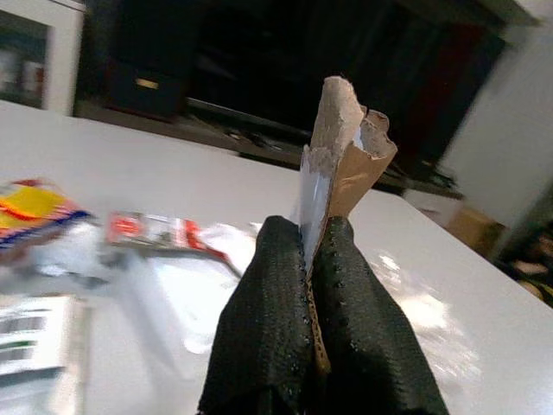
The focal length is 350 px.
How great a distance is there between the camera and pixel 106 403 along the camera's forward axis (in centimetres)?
21.0

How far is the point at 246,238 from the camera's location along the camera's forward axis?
1.106 ft

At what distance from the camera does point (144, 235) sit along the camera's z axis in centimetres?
32.8

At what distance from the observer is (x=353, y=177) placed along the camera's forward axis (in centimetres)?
8.5

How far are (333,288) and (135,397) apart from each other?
213 millimetres

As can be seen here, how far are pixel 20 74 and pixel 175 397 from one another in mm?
1069

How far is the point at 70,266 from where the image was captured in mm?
276

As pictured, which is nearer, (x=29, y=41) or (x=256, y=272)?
(x=256, y=272)

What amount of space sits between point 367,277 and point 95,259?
0.908ft

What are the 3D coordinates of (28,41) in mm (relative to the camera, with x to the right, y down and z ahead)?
(-656, -425, 910)

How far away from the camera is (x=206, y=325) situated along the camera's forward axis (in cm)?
26.4

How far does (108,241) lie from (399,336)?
0.977ft

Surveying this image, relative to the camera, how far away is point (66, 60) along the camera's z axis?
36.05 inches

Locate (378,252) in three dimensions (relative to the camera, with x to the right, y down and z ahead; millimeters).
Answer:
(164, 79, 561)

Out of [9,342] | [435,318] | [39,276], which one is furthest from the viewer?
[435,318]

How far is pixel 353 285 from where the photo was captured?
6.5 centimetres

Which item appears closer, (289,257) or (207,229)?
(289,257)

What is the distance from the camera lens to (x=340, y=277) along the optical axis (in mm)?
67

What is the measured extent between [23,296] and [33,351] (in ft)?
0.148

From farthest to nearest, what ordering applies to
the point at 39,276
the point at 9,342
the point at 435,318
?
the point at 435,318 > the point at 39,276 > the point at 9,342

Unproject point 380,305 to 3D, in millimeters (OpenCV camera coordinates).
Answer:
(19, 18, 63)
